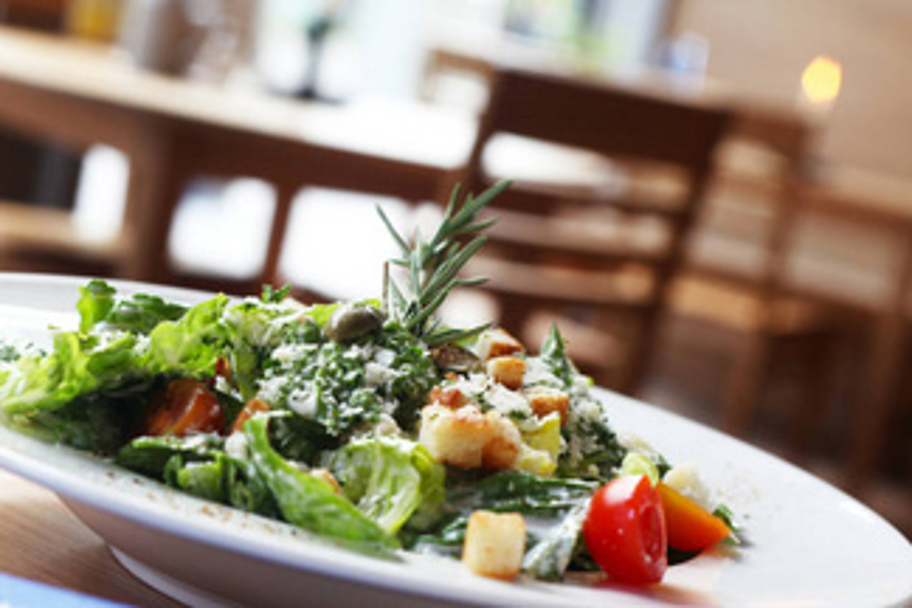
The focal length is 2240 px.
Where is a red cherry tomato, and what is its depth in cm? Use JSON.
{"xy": [629, 530], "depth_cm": 54.4}
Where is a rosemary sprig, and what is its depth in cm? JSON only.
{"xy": [437, 268], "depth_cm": 68.3}
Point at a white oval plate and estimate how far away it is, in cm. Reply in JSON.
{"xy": [350, 586], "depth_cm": 51.6}
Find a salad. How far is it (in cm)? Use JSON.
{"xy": [356, 420], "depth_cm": 59.3}
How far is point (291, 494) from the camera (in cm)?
55.0
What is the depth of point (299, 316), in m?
0.633
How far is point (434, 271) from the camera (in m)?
0.686
